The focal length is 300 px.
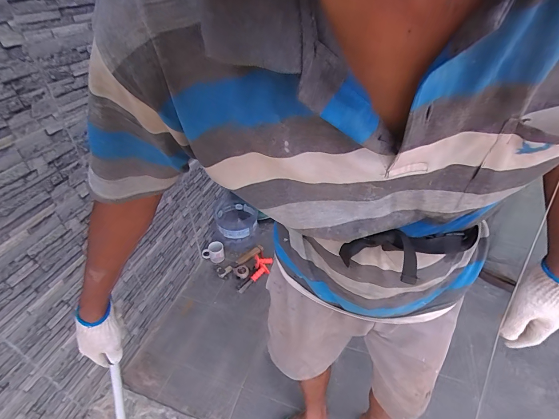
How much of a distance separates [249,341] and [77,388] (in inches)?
24.42

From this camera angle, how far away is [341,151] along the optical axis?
0.826ft

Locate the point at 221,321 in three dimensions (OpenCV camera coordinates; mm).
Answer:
(-269, 521, 1398)

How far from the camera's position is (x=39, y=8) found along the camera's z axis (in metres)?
0.702

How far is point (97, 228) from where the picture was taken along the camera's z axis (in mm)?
460

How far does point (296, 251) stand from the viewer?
1.636 feet

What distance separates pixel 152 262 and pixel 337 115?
1.212m

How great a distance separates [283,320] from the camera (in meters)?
0.642

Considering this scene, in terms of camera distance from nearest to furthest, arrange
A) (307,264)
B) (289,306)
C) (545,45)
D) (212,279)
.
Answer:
(545,45)
(307,264)
(289,306)
(212,279)

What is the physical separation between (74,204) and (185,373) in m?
0.785

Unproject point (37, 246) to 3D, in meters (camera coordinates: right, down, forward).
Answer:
(-0.620, 0.095, 0.770)

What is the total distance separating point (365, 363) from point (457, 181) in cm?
115.3

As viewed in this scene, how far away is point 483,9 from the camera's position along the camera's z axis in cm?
15.3

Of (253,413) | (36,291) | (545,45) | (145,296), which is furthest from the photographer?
(145,296)

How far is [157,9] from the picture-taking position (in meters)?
0.182

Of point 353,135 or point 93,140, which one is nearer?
point 353,135

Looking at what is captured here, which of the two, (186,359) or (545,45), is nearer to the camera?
(545,45)

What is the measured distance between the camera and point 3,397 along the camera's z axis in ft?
2.438

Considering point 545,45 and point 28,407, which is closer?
point 545,45

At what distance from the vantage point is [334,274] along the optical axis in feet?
1.533

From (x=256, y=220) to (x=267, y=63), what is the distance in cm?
147.6

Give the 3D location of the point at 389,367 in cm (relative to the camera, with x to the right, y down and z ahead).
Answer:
(23.0, 33.3, 63.3)

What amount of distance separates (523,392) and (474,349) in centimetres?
20.4
